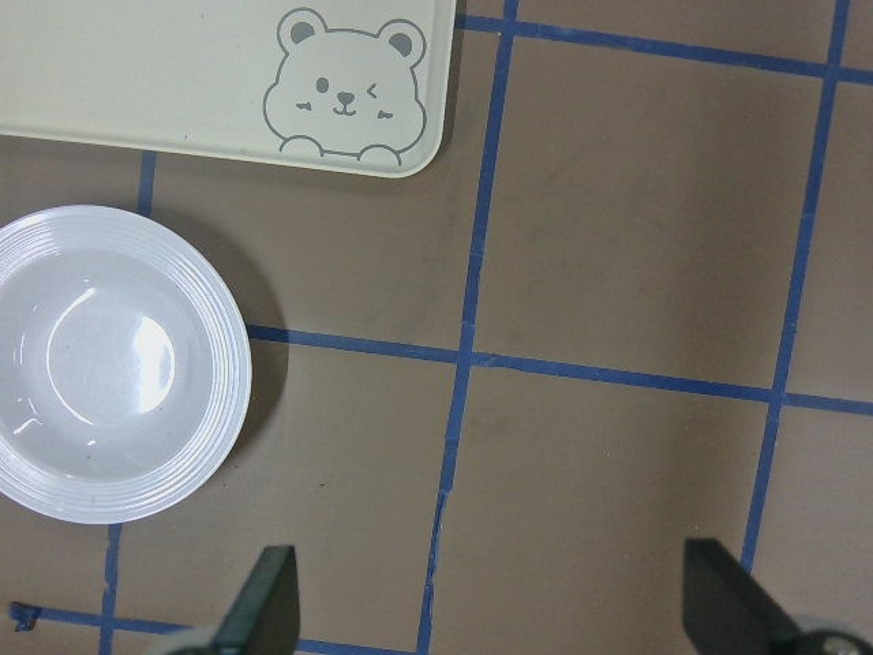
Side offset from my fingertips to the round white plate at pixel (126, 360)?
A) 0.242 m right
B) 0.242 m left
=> B)
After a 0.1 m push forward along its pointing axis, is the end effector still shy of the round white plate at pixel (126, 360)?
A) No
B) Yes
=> B)
